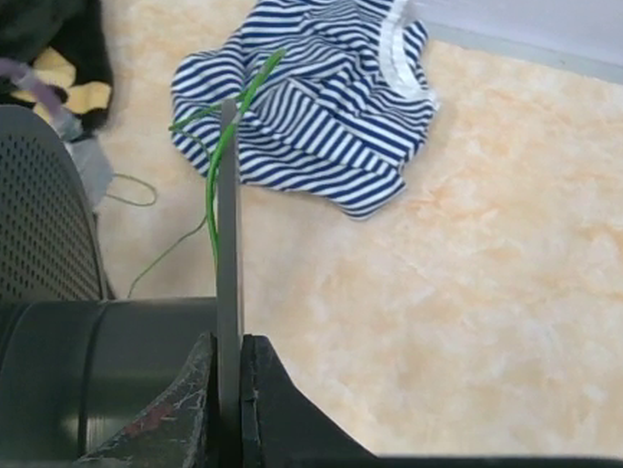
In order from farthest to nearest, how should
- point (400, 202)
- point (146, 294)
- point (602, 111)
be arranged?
point (602, 111) → point (400, 202) → point (146, 294)

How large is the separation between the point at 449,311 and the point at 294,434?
46.1 cm

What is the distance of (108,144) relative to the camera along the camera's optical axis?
1.873 feet

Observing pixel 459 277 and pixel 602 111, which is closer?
pixel 459 277

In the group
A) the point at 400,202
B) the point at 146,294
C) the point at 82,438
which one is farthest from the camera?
the point at 400,202

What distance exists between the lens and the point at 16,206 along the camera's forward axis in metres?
0.162

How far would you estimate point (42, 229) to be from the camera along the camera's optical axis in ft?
0.578

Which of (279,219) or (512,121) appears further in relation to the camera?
(512,121)

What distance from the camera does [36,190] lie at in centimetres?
17.3

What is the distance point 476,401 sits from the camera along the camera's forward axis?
1.654 feet

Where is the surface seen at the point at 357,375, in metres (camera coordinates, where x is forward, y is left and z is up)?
(0.507, -0.037, -0.115)

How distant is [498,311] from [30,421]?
1.457 ft

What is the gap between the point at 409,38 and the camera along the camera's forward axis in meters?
0.601

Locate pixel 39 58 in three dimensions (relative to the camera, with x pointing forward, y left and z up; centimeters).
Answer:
(58.2, 26.1, 16.9)

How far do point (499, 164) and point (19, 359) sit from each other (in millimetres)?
499

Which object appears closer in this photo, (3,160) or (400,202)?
(3,160)

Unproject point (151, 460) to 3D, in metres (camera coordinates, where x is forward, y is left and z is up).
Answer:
(0.072, 0.019, -0.027)

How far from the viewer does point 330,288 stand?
1.743ft

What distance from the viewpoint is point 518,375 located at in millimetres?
513

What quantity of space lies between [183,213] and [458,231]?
24.2cm

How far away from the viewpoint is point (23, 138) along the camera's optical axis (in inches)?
6.51

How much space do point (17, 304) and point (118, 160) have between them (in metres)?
0.425

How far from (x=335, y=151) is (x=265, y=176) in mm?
62
